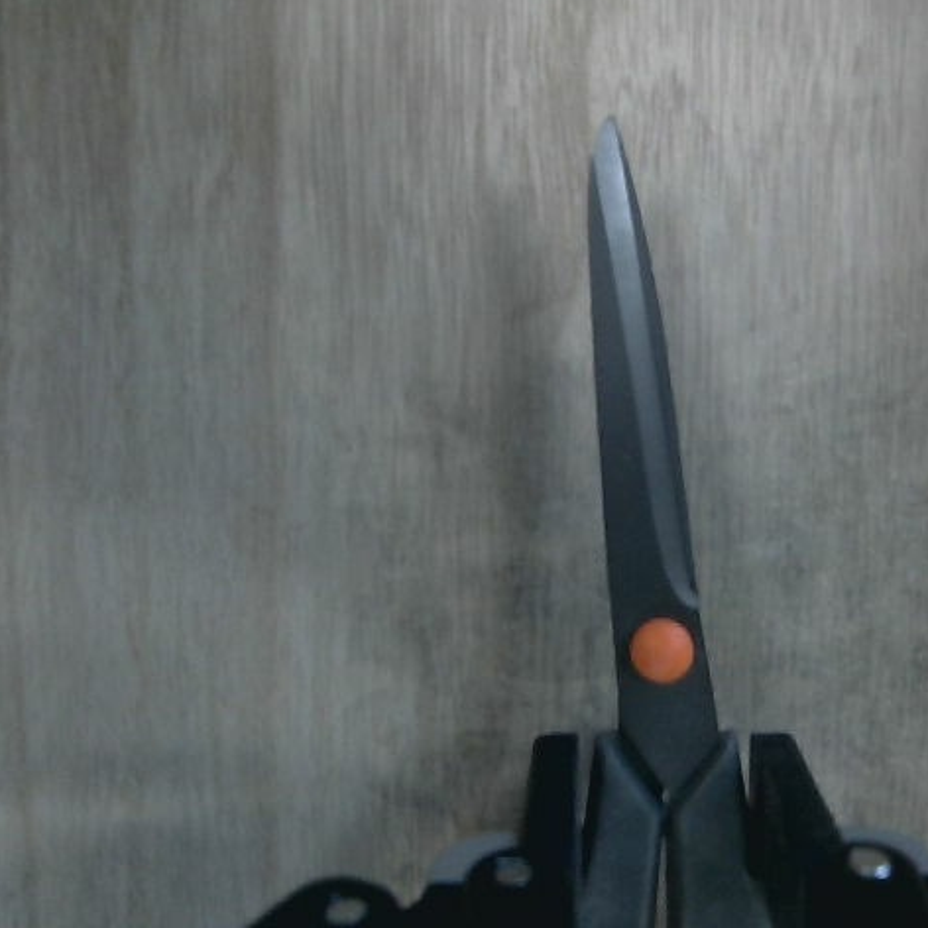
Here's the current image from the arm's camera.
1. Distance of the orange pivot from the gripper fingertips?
1.3 in.
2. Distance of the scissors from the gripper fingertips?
0.9 in.
